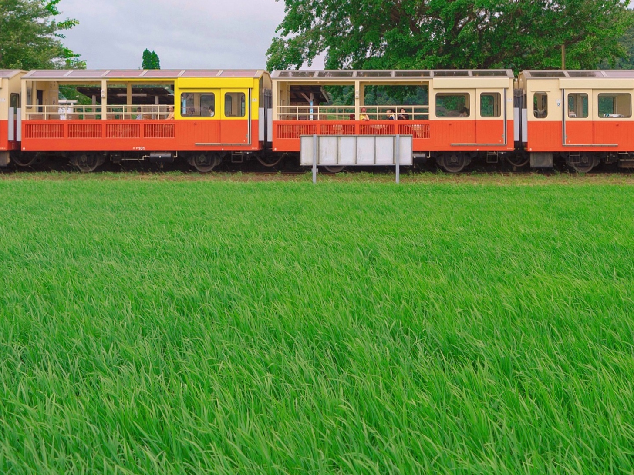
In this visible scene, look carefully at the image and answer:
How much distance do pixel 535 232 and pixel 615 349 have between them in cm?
442

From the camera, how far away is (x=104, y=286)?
499 cm

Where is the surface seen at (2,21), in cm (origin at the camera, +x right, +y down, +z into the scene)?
(-1486, -1055, 3592)

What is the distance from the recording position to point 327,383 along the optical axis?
2.75 meters

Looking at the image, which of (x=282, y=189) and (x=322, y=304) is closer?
(x=322, y=304)

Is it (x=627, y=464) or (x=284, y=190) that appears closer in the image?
(x=627, y=464)

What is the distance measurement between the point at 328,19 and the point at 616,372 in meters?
25.2

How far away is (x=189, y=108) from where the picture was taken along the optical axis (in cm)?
2186

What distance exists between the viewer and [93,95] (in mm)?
22713

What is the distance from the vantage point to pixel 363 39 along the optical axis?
83.1 feet

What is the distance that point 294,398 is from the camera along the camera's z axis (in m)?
2.68

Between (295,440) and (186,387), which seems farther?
(186,387)

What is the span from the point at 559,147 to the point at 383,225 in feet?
44.0

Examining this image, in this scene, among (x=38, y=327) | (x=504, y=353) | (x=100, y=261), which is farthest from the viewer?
(x=100, y=261)

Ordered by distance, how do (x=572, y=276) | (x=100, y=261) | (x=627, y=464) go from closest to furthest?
(x=627, y=464)
(x=572, y=276)
(x=100, y=261)

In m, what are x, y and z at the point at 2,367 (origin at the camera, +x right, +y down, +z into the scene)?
(-1.25, 0.52, 3.11)

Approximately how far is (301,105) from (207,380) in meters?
19.5

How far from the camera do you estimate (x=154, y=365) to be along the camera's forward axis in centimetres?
316

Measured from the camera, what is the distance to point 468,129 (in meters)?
20.4

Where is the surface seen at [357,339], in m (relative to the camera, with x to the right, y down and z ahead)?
(0.21, 0.47, 3.32)

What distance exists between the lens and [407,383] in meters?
2.67

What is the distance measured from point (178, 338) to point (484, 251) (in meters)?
3.33

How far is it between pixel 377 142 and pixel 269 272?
14.1m
